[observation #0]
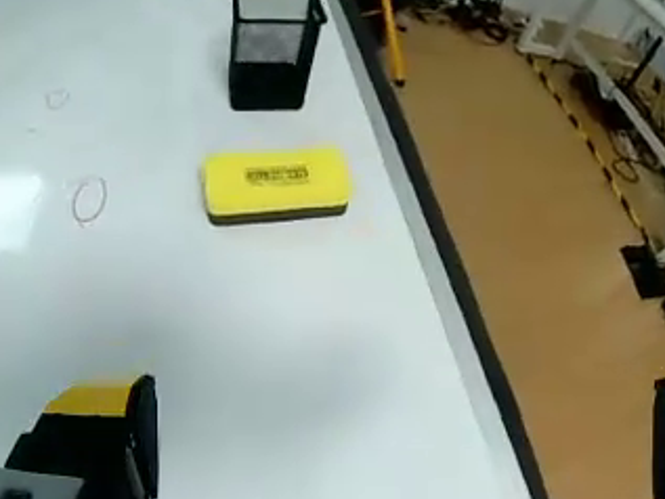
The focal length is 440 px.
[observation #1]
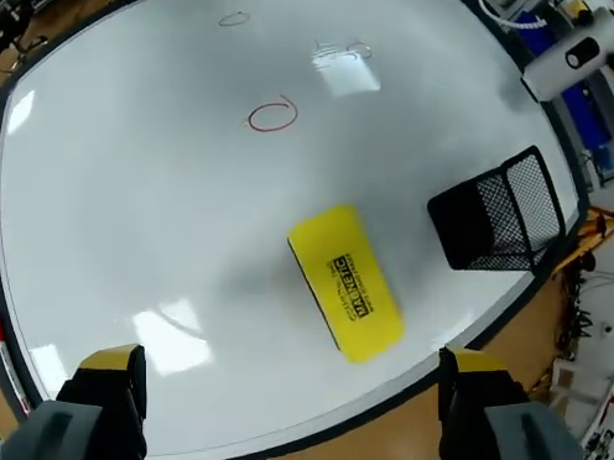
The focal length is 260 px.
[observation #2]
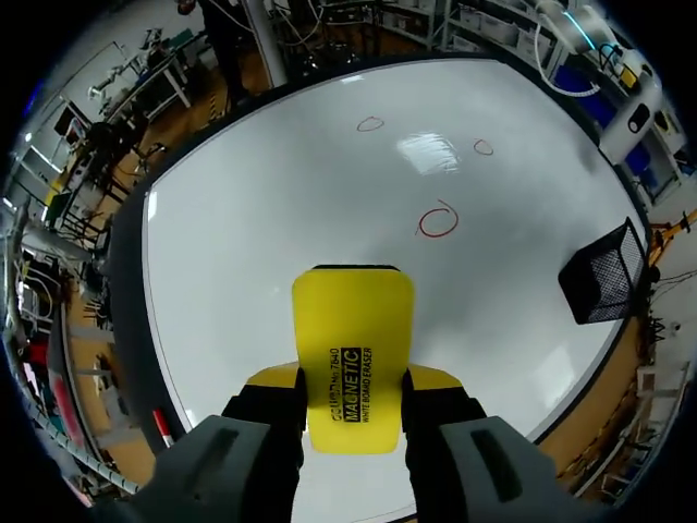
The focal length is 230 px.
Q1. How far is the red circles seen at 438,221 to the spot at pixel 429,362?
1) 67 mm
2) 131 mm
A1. 2) 131 mm

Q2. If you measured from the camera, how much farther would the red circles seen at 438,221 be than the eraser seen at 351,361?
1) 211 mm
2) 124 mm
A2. 2) 124 mm

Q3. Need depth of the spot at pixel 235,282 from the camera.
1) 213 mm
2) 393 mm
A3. 1) 213 mm

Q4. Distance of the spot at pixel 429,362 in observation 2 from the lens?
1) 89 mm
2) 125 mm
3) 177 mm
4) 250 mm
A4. 3) 177 mm

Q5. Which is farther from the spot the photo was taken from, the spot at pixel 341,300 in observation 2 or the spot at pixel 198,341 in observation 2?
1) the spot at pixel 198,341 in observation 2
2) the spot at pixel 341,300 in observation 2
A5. 1) the spot at pixel 198,341 in observation 2

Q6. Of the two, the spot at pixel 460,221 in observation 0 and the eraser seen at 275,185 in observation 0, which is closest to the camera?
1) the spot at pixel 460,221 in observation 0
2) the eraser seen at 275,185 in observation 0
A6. 2) the eraser seen at 275,185 in observation 0

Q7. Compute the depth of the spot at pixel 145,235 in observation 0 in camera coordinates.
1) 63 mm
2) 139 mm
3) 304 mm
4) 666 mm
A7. 3) 304 mm

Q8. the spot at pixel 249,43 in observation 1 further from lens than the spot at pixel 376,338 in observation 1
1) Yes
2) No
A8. 1) Yes

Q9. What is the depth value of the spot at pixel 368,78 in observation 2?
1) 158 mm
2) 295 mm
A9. 2) 295 mm

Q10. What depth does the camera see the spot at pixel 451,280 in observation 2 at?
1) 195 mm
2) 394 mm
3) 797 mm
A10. 1) 195 mm

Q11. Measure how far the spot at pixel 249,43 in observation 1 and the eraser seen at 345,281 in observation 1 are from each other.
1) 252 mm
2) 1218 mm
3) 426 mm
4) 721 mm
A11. 1) 252 mm

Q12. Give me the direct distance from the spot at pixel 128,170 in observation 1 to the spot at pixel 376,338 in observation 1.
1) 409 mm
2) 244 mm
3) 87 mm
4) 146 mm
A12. 2) 244 mm

